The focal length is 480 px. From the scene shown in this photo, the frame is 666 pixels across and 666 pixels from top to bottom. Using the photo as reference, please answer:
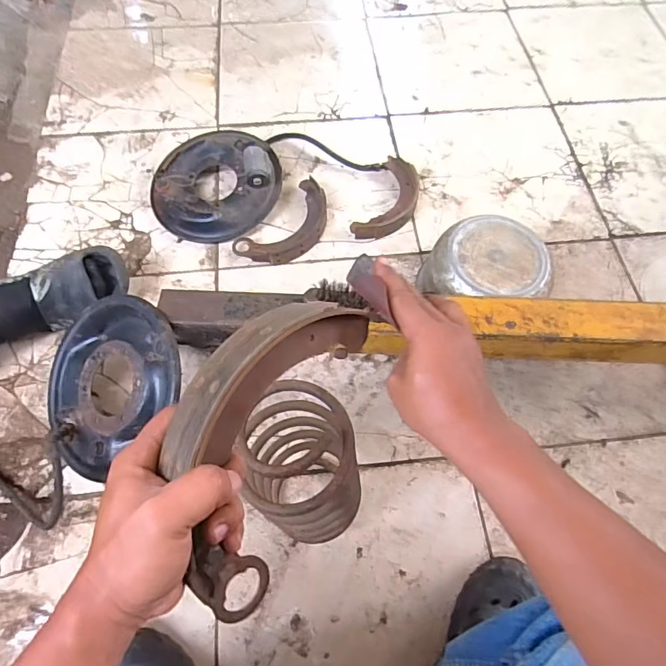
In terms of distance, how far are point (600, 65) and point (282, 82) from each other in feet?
2.571

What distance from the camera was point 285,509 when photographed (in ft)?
1.574

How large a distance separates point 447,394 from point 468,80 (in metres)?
1.127

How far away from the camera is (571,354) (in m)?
0.712

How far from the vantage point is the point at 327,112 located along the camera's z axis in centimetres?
112.4

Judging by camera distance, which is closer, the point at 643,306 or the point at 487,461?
the point at 487,461

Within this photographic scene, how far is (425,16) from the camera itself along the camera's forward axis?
1291 millimetres

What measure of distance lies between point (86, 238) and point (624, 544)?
3.304 feet

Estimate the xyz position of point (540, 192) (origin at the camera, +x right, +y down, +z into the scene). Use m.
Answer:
(0.445, -0.300, 1.021)

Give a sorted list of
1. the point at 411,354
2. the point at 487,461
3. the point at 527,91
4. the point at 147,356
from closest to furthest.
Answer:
the point at 487,461 → the point at 411,354 → the point at 147,356 → the point at 527,91

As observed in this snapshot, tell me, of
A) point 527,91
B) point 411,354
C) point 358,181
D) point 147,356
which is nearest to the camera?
point 411,354

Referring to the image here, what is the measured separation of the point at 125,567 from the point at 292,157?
3.140ft

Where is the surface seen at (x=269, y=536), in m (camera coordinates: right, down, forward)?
(-0.095, 0.303, 0.708)

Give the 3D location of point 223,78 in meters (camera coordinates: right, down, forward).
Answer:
(-0.268, -0.623, 1.165)

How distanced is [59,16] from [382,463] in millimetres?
1404

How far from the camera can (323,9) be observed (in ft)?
4.318

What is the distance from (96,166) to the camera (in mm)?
1046

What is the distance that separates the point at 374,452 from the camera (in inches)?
30.66

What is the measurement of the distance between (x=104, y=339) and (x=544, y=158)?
3.218 ft

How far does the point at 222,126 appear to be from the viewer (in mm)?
1102

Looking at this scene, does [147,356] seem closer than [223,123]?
Yes

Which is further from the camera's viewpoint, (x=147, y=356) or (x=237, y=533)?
(x=147, y=356)

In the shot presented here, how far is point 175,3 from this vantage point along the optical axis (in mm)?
1306
